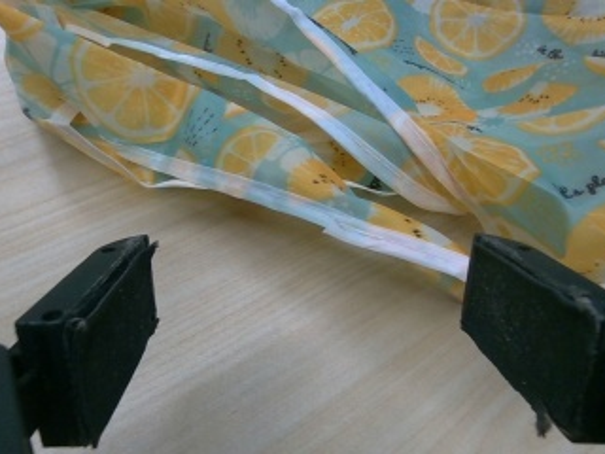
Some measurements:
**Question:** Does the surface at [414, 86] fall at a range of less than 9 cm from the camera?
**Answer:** No

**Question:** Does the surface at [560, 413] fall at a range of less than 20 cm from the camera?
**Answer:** Yes

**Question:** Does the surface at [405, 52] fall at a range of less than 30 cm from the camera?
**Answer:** Yes

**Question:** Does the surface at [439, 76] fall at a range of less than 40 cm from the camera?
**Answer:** Yes

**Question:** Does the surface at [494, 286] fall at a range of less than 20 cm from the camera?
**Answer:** Yes

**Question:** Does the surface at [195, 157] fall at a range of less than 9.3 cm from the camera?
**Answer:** No

